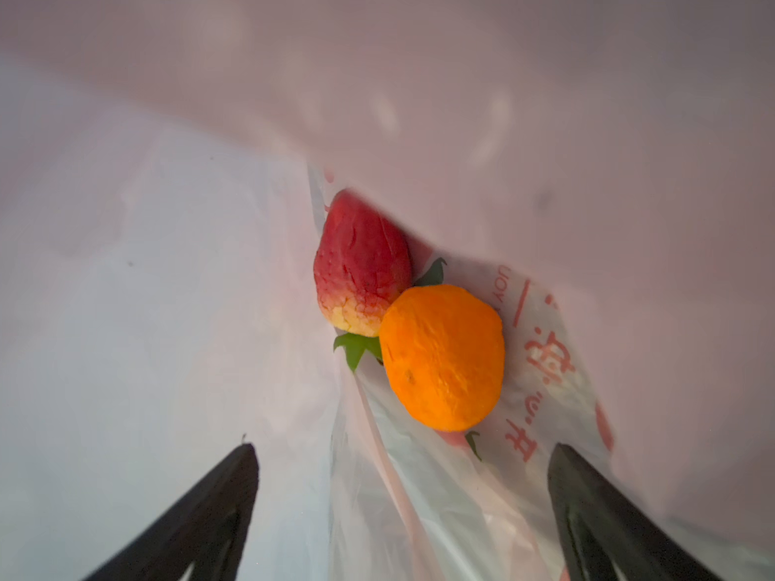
### If the photo were rotated 90 degrees clockwise, which would be further left: the orange at pixel (441, 358) or the red-yellow strawberry at pixel (362, 263)? Format: JSON
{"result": "the orange"}

### With y measured downward from the top of the image, whose center has the lower y number, the red-yellow strawberry at pixel (362, 263) or the orange at pixel (441, 358)? Format: JSON
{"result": "the red-yellow strawberry"}

